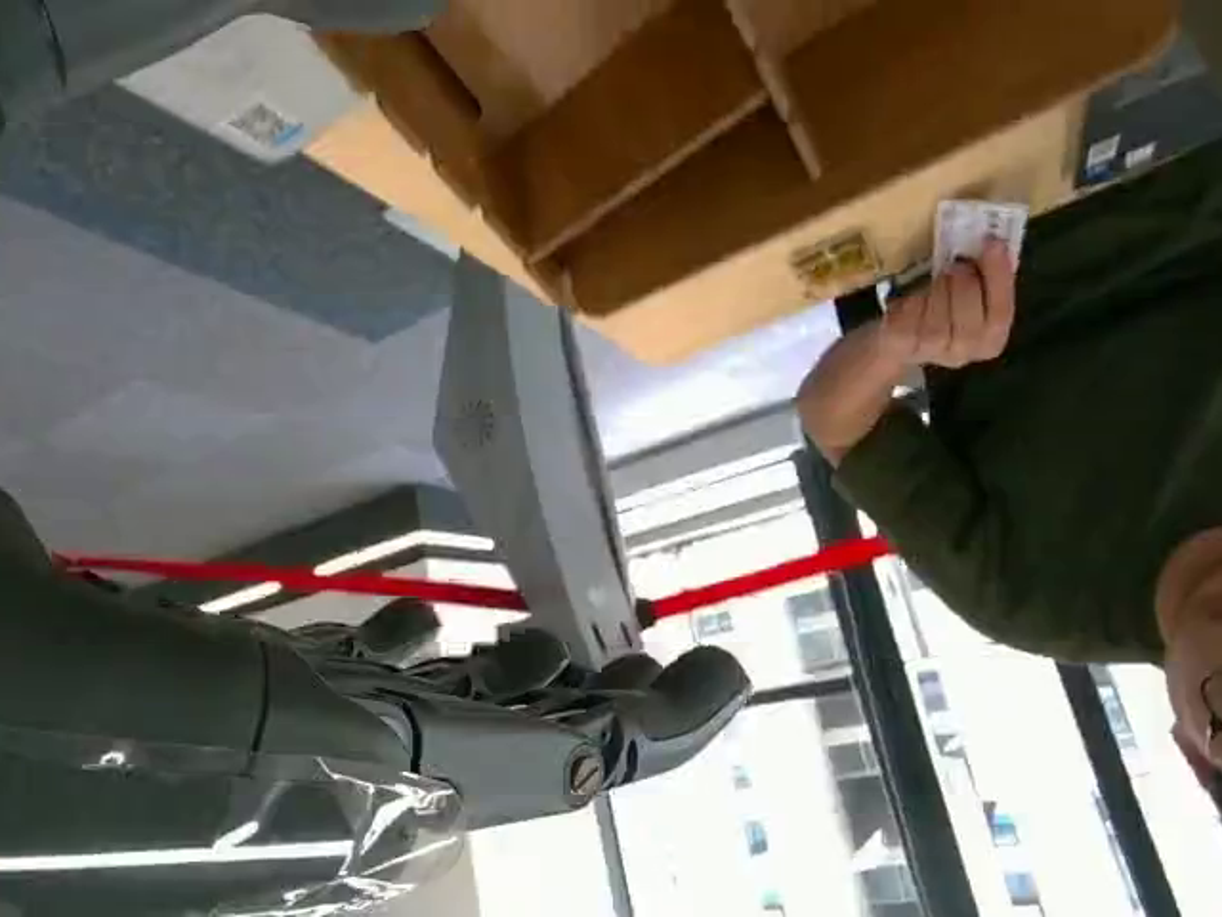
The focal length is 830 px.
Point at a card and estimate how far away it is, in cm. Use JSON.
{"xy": [976, 230], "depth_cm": 58.9}
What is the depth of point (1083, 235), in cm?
77.4
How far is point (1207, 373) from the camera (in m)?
0.703
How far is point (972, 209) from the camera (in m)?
0.564
